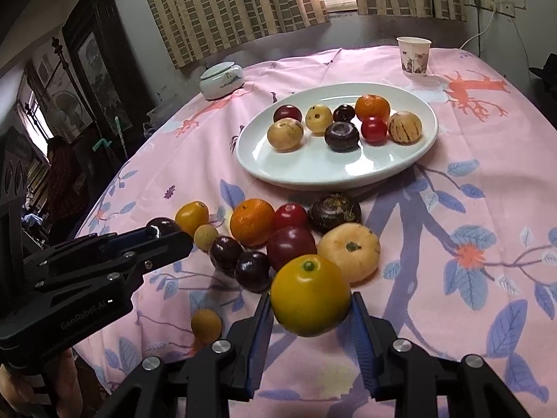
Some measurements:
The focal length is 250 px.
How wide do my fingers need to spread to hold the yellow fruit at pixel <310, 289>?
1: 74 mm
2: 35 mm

2

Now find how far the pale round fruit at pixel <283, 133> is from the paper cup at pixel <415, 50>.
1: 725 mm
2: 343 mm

2

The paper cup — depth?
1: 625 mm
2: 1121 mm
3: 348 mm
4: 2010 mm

3

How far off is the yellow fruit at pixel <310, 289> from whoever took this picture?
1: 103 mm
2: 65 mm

1

